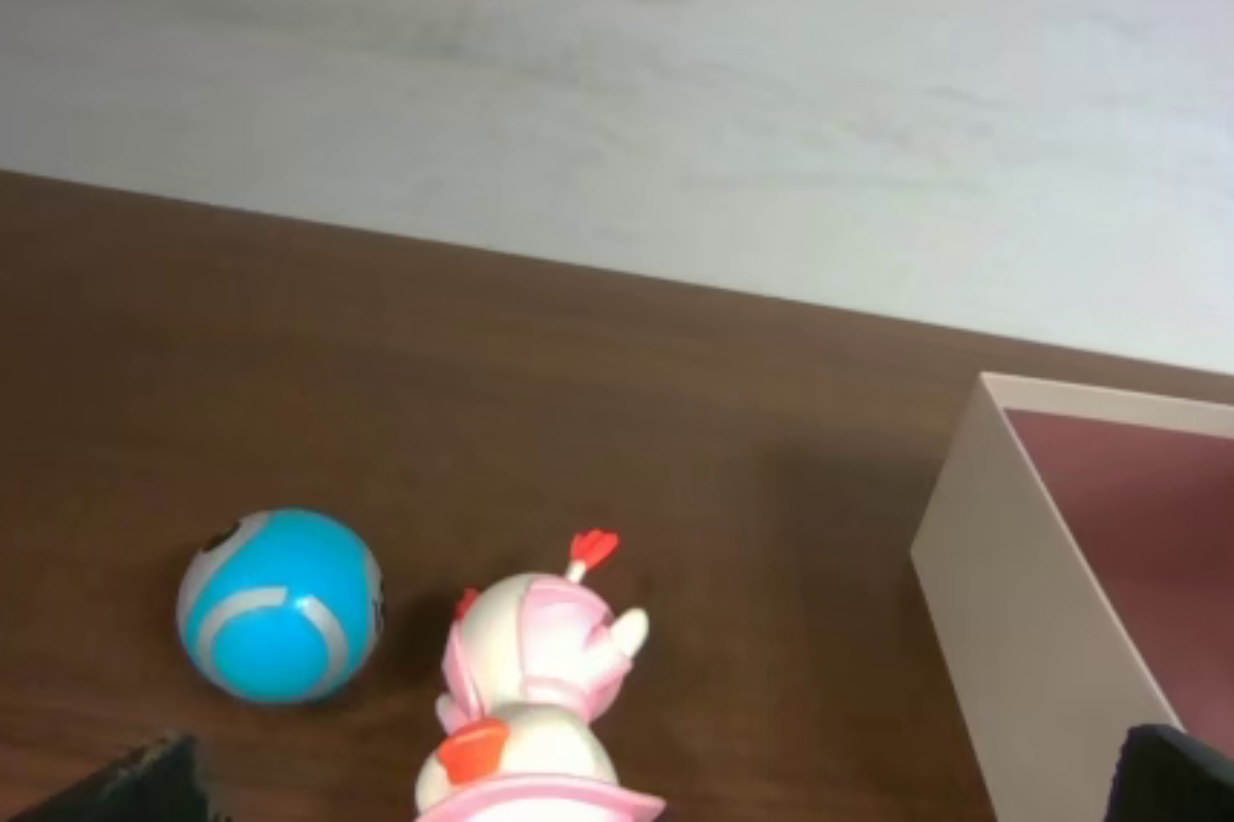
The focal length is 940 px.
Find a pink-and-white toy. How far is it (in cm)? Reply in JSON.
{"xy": [529, 820], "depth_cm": 22.7}
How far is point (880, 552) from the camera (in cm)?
41.4
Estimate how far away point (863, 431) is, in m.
0.498
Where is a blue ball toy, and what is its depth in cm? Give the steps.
Pixel: (283, 581)
Endpoints: (177, 607), (379, 607)
Span in pixels = 379 - 177 = 202 px
True span ~ 5.6 cm
Distance from the camera = focal length * true span / span in pixels = 940 * 5.6 / 202 = 26.1 cm
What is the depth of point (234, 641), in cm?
26.2
